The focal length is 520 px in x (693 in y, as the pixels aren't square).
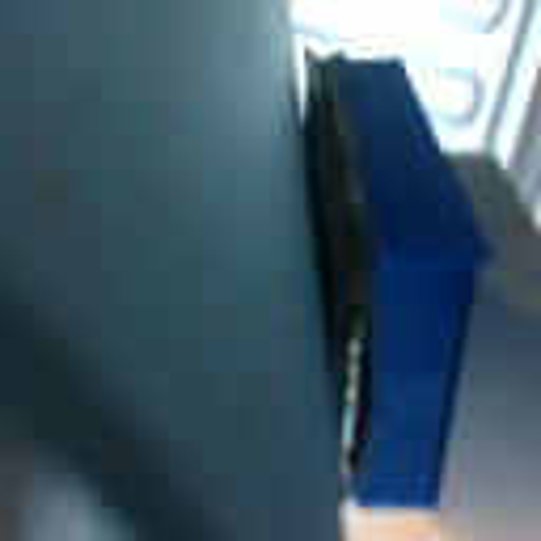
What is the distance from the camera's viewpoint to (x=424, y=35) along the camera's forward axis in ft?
0.844

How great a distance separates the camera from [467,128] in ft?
0.907

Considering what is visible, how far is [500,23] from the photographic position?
261 mm

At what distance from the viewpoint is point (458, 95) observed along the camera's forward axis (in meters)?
0.271

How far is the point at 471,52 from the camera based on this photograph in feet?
0.863

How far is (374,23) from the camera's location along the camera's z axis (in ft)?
0.838

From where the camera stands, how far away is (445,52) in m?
0.262

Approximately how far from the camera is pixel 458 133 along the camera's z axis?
10.91 inches

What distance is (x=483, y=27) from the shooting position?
26.2cm
